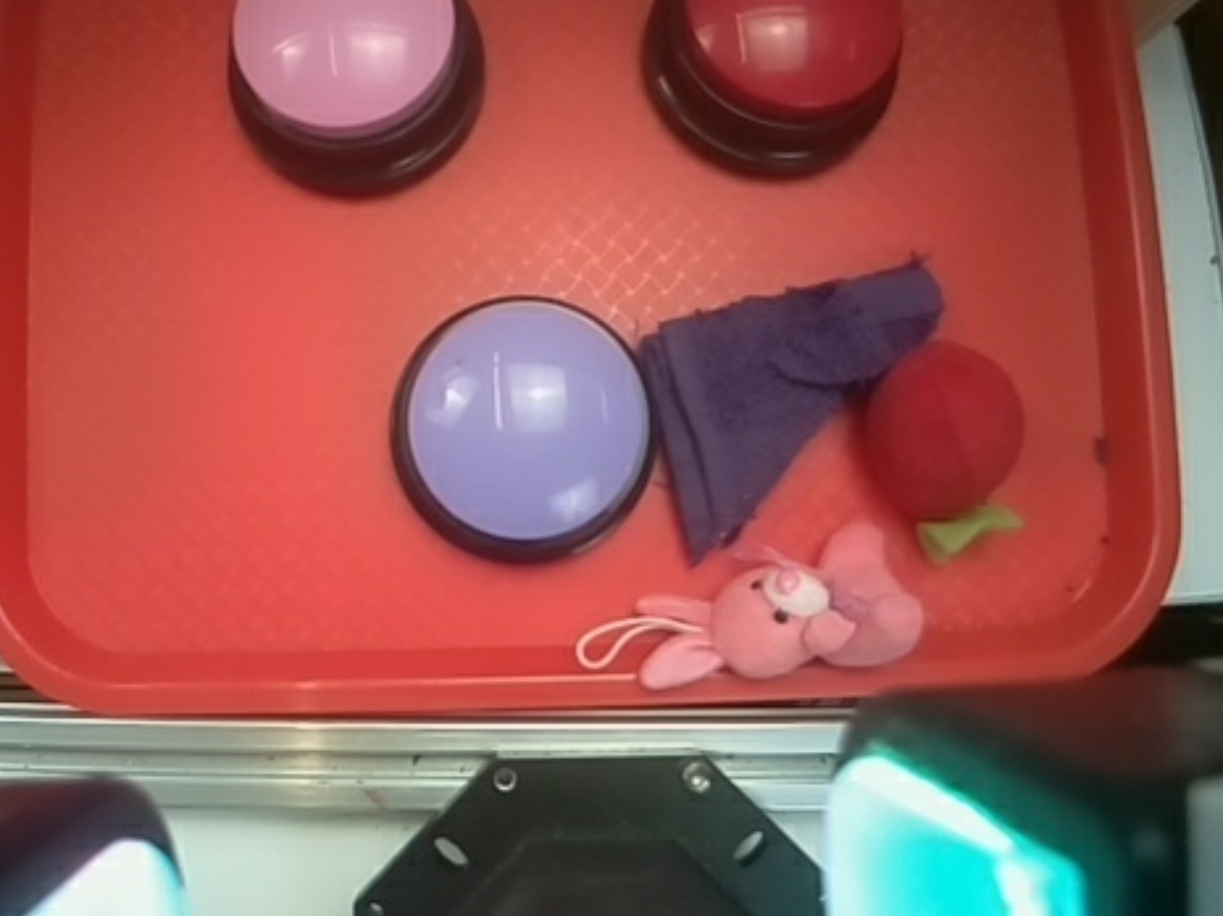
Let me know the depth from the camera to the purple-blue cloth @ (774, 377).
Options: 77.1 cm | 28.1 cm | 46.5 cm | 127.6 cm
28.1 cm

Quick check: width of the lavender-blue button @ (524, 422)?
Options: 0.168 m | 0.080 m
0.080 m

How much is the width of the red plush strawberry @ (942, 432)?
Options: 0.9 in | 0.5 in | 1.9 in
1.9 in

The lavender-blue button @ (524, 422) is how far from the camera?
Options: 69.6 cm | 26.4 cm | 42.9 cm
26.4 cm

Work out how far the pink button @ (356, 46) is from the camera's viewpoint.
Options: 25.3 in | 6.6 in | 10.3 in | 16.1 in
10.3 in

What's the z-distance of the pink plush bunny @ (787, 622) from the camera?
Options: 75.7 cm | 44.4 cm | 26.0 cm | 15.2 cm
26.0 cm

